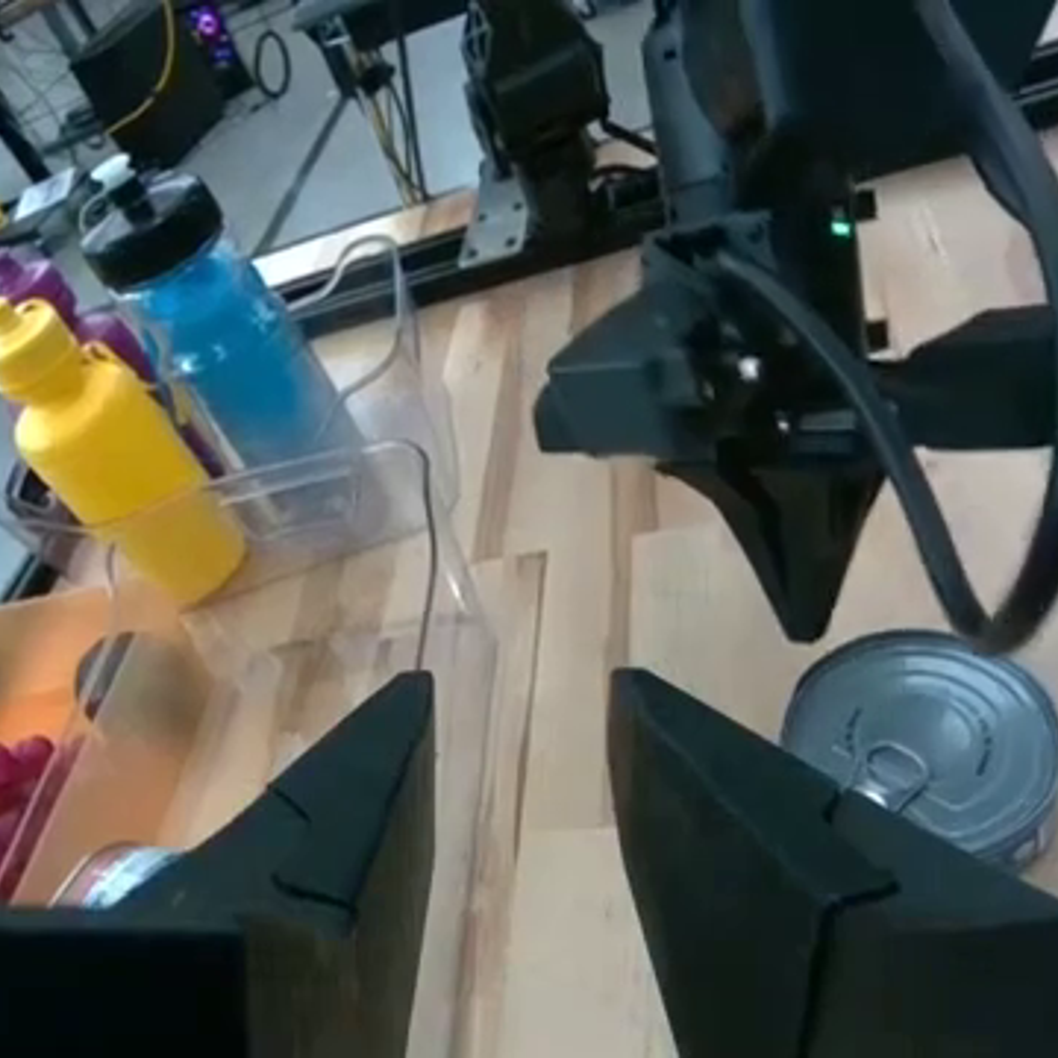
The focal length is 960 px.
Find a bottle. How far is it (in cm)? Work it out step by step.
Pixel: (95, 439)
Edges: (54, 488), (153, 400)
Span in pixels = sqrt((153 - 54)^2 + (488 - 400)^2) = 132 px
Actual span: about 7.0 cm
Depth = focal length * actual span / span in pixels = 960 * 7.0 / 132 = 50.9 cm
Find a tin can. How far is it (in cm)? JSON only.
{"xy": [918, 718], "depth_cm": 31.8}
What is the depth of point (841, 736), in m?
0.324
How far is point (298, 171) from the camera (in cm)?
385.1
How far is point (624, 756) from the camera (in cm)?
10.0
